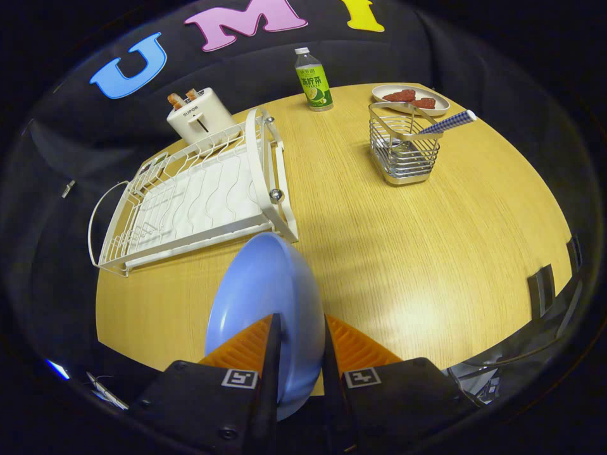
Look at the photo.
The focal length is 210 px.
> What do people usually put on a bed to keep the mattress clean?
A fitted sheet
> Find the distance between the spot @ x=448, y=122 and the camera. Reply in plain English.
It's 0.154m away.
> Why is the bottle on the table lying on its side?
The bottle isn't lying on its side; it is standing upright.
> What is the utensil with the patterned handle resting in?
A wire basket
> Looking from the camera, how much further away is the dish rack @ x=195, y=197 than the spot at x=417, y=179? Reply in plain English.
That's about 0.105m.
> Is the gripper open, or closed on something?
Closed on something
